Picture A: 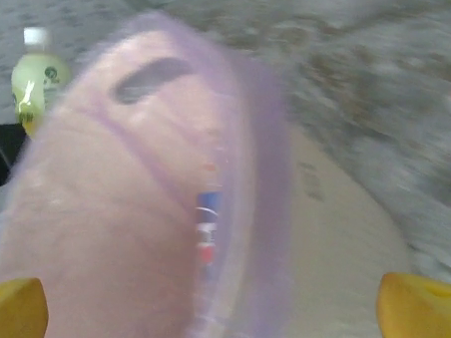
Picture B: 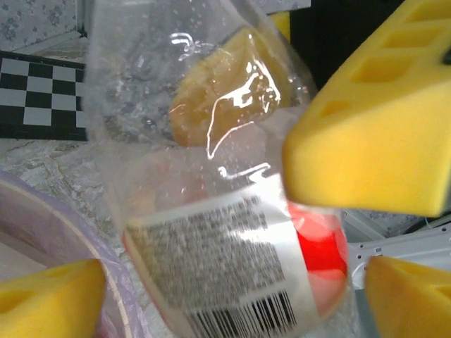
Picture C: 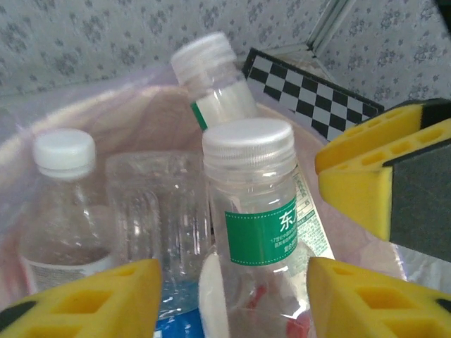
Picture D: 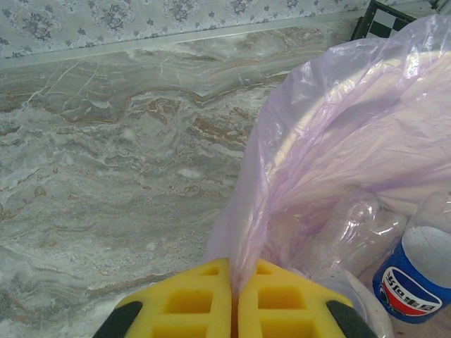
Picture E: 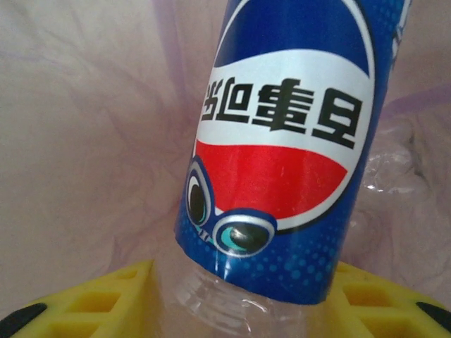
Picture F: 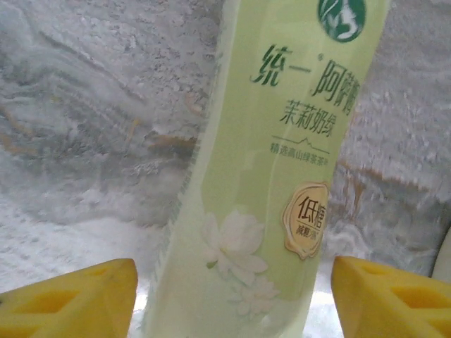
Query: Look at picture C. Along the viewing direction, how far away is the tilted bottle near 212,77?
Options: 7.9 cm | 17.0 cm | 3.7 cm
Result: 17.0 cm
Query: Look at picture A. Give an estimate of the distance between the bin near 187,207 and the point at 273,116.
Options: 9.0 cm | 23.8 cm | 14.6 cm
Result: 23.8 cm
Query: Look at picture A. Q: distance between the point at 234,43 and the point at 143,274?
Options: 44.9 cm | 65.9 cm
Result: 44.9 cm
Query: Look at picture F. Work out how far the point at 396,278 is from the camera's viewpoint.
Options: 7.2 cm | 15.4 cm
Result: 7.2 cm
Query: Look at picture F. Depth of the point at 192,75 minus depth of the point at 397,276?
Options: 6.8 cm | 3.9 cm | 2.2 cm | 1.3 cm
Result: 6.8 cm
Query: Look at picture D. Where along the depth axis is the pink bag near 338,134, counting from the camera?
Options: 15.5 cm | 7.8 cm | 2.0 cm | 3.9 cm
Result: 15.5 cm
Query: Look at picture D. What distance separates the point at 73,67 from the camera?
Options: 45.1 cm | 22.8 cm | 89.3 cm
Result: 45.1 cm
